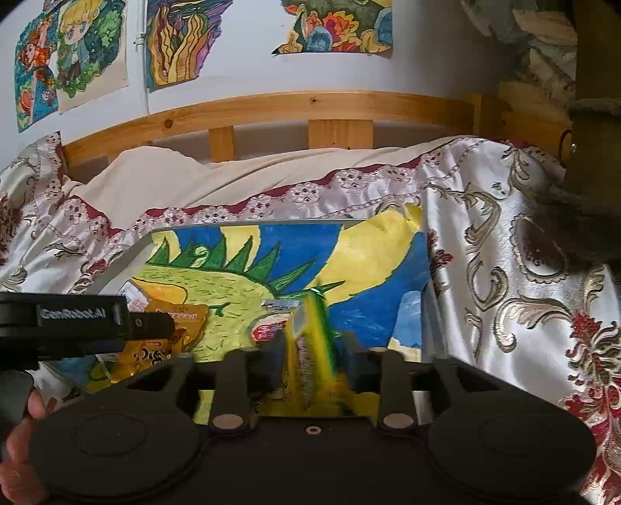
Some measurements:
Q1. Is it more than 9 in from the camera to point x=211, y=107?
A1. yes

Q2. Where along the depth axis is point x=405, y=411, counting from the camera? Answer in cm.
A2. 5.9 cm

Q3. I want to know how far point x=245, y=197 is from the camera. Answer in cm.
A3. 42.9 cm

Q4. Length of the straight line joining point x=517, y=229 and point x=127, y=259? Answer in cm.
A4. 45.6 cm

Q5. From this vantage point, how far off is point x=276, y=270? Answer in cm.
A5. 30.8 cm

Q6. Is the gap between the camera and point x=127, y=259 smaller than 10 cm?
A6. no

